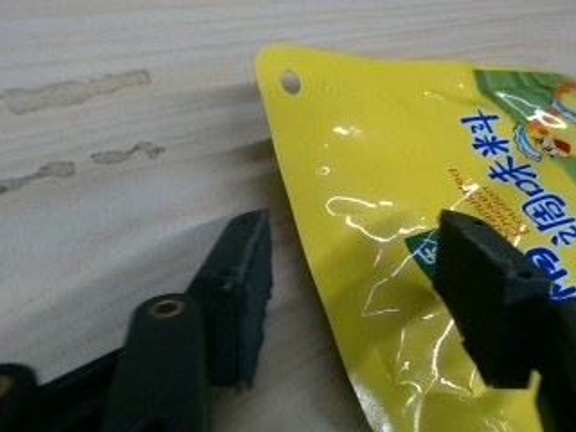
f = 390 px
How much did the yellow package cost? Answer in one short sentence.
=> I can't tell its price from this photo.
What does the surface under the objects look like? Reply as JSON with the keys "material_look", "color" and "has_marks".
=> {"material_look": "wood grain", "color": "pale beige-grey", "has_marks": true}
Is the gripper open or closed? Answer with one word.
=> Open
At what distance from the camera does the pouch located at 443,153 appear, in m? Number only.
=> 0.128
